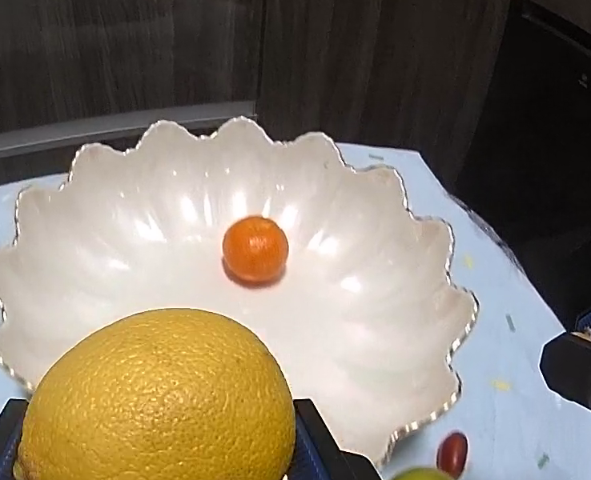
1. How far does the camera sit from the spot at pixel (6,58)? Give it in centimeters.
47.8
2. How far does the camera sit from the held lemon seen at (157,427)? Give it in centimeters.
8.0
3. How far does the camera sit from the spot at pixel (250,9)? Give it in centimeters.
57.5
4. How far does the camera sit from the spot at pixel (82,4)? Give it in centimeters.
48.2
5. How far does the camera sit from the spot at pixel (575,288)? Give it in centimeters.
67.1
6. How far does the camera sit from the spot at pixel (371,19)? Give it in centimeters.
65.1
